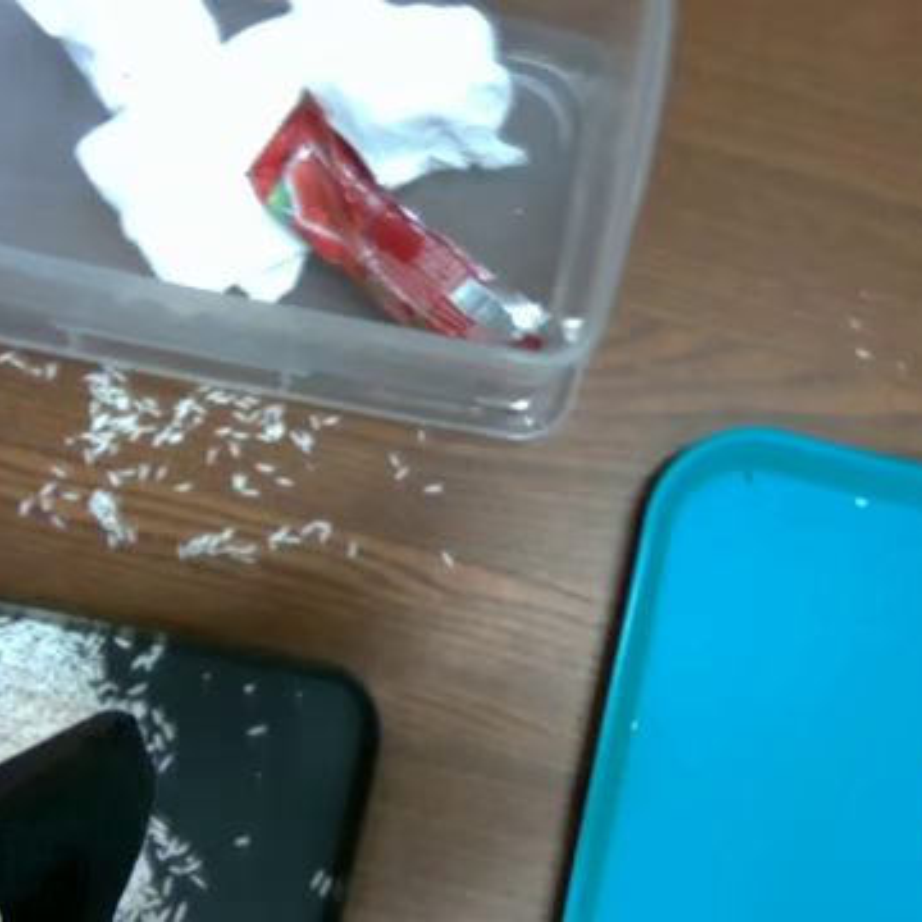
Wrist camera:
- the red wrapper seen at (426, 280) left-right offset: Left by 5 cm.
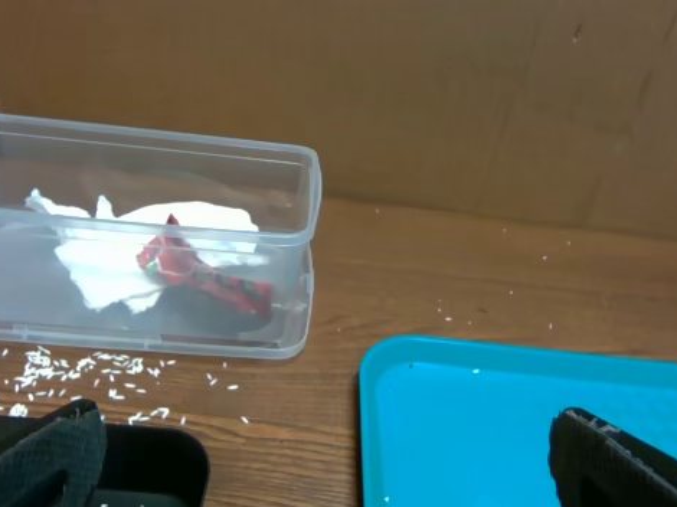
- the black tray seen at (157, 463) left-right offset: Left by 9 cm.
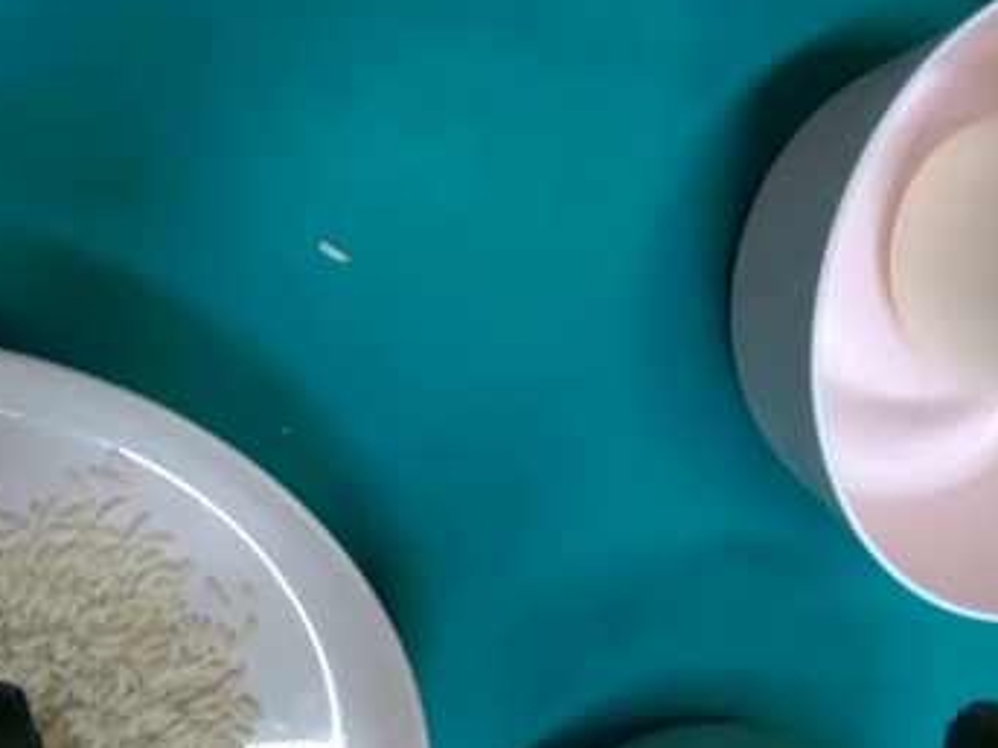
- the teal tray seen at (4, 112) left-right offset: Left by 8 cm.
